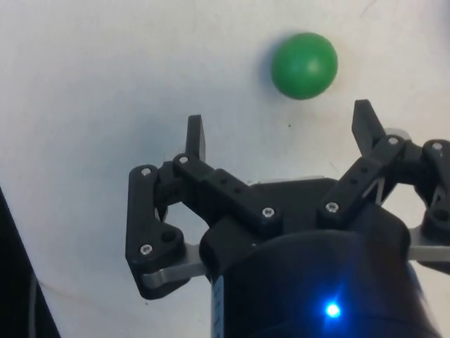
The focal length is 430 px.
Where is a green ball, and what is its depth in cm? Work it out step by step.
Position in the image: (305, 59)
Edge pixels: (279, 90), (328, 42)
Apparent size = √((328 − 279)² + (90 − 42)²) = 69 px
True size ≈ 4.3 cm
Distance from the camera = focal length × true size ÷ apparent size = 430 × 4.3 ÷ 69 = 26.8 cm
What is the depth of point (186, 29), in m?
0.303
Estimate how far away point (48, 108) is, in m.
0.349
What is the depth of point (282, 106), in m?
0.336
